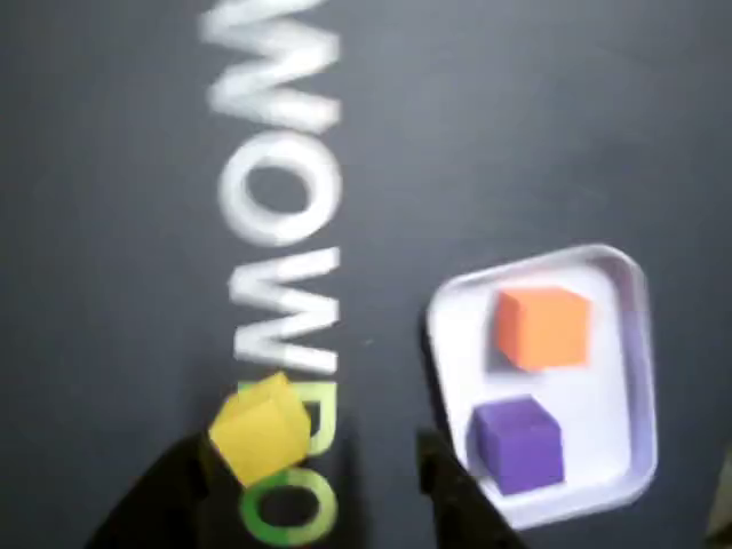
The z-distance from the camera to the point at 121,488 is 17.5 cm.
